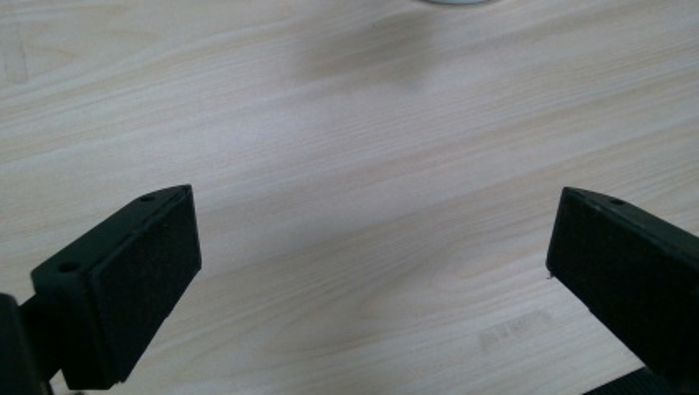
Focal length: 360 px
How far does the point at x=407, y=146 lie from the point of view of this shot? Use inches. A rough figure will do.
7 in
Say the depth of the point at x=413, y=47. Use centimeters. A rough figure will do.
20 cm
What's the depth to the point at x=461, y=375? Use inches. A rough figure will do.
6 in
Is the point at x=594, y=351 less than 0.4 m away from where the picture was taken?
Yes
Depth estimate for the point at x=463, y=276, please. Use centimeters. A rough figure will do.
17 cm
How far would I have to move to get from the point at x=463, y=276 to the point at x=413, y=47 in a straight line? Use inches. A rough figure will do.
5 in
